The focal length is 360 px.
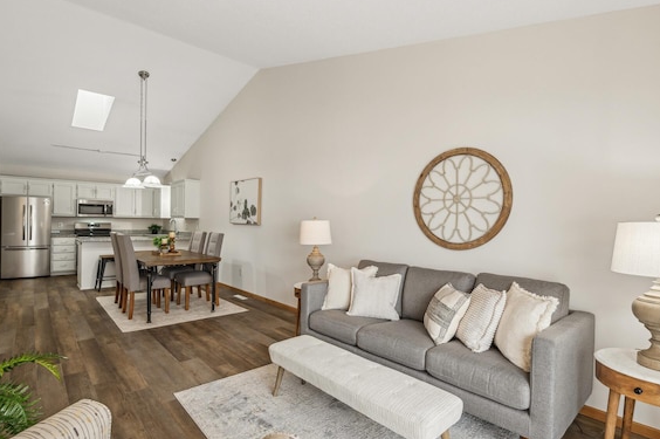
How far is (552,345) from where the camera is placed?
73.2 inches

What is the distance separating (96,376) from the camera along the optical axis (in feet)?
9.03

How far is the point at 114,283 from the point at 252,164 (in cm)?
327

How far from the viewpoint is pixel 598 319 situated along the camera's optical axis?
2.40 meters

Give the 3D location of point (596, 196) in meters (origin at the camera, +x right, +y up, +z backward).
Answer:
(1.78, 0.16, -2.43)

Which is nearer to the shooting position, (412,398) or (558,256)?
(412,398)

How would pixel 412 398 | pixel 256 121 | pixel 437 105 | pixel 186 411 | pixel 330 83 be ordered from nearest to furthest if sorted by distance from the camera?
1. pixel 412 398
2. pixel 186 411
3. pixel 437 105
4. pixel 330 83
5. pixel 256 121

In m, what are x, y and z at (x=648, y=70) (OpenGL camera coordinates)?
(1.97, 0.92, -2.26)

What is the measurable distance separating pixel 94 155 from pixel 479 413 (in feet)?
25.9

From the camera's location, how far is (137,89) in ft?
17.2

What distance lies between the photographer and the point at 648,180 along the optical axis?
2.24 meters

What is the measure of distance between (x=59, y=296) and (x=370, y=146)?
513cm

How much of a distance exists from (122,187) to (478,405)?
8456 mm

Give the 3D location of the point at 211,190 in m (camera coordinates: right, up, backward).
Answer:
(-2.24, 0.55, -6.64)

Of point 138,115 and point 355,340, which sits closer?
point 355,340

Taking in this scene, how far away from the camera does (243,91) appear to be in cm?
572

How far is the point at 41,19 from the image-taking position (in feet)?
12.4

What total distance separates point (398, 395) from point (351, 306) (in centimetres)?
124

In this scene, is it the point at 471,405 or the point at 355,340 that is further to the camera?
the point at 355,340

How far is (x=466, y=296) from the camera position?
8.25 ft

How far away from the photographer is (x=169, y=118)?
6199mm

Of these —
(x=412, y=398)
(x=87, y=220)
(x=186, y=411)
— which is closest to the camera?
(x=412, y=398)

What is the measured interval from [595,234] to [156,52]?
508cm
